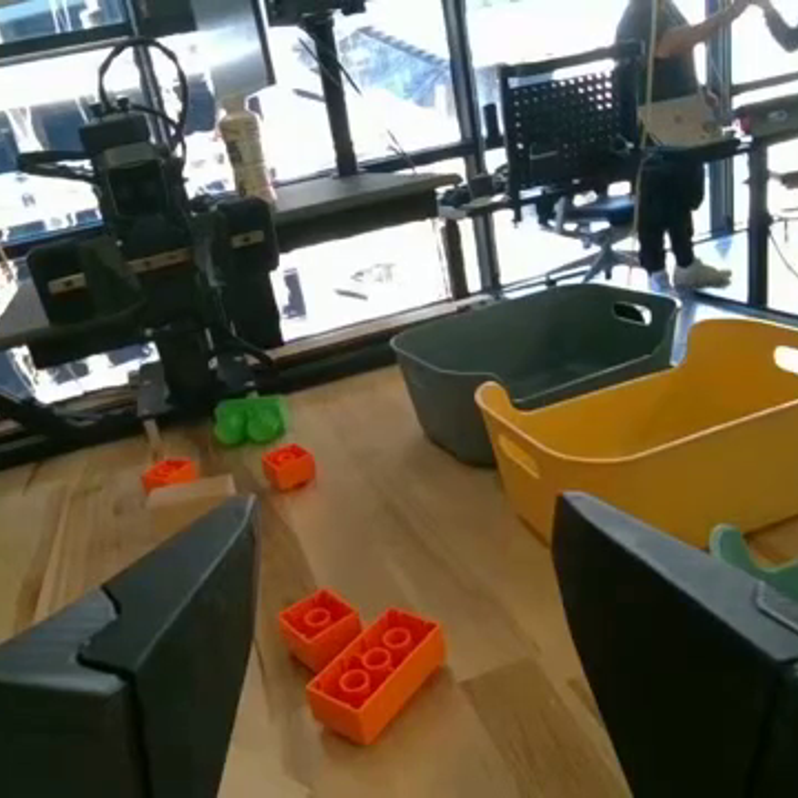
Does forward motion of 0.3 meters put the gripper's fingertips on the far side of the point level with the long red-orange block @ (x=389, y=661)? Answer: yes
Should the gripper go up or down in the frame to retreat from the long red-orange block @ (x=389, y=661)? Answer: up
